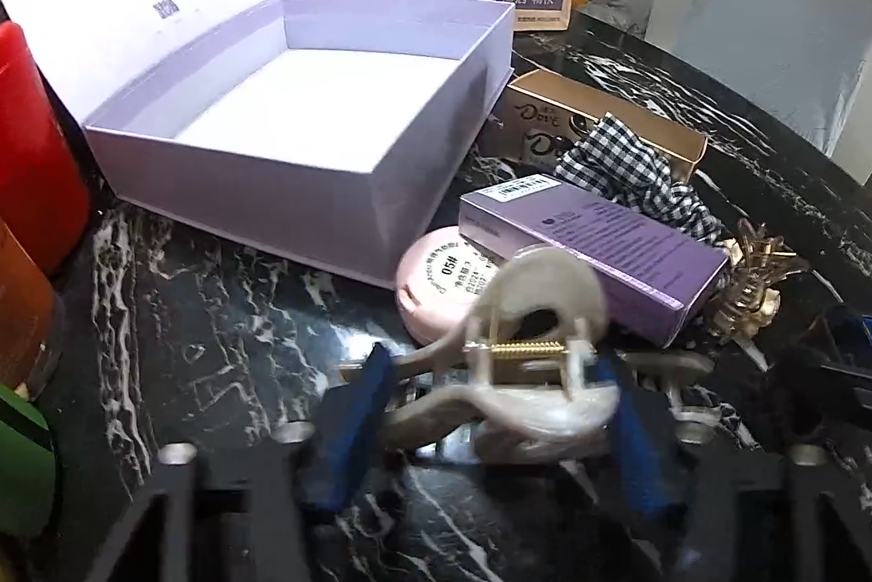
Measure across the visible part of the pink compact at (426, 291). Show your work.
Actual span ≈ 3.8 cm
Edge pixels: (400, 318), (472, 245)
Apparent span = √((472 − 400)² + (318 − 245)²) = 103 px
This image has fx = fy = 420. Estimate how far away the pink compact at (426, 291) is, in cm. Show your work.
Depth = focal length × actual span / apparent span = 420 × 3.8 / 103 = 15.5 cm
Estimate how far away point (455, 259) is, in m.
0.15
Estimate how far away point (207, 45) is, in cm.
23.9
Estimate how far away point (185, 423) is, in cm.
11.8
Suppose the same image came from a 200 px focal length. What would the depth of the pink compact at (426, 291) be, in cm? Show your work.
Depth = focal length × actual span / apparent span = 200 × 3.8 / 103 = 7.4 cm
